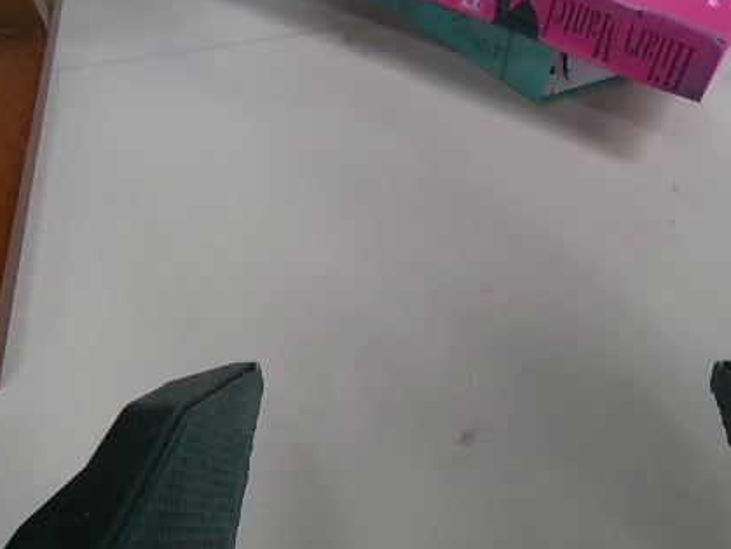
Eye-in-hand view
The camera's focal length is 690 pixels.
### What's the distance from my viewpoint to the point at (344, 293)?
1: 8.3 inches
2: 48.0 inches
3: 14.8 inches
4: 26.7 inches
1

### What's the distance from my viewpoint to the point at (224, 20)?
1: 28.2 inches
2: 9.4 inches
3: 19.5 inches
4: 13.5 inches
4

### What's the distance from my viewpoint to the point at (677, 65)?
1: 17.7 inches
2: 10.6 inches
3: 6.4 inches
2

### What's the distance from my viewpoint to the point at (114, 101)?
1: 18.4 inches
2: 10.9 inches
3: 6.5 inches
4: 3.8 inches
2

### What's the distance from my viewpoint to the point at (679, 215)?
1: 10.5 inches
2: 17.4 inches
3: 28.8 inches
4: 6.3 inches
1

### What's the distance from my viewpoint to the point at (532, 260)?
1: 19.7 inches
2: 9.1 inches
2

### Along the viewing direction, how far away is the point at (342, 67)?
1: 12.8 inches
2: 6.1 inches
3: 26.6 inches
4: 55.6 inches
1

